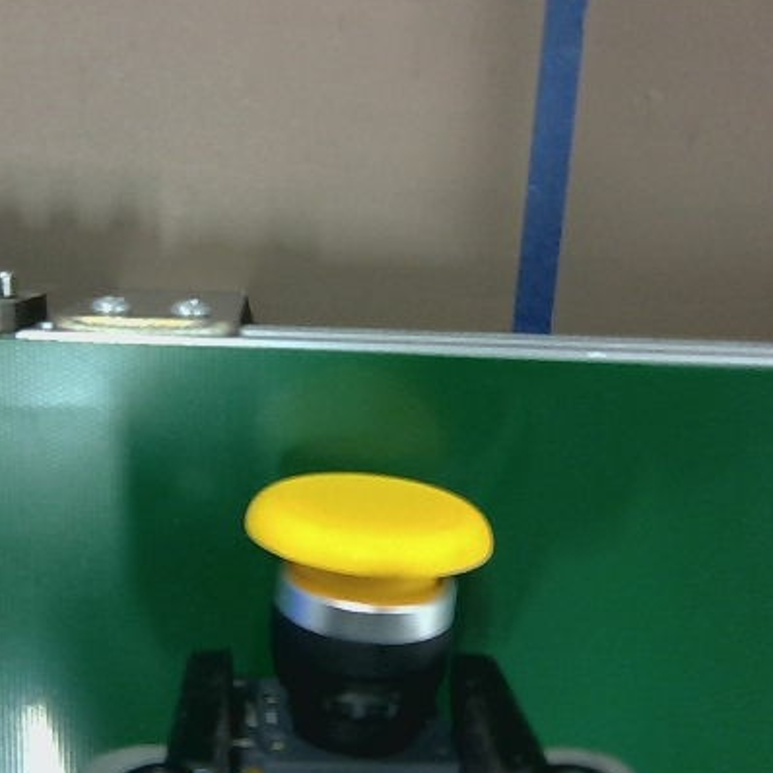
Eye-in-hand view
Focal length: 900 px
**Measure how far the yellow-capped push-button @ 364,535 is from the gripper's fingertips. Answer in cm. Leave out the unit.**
3.8

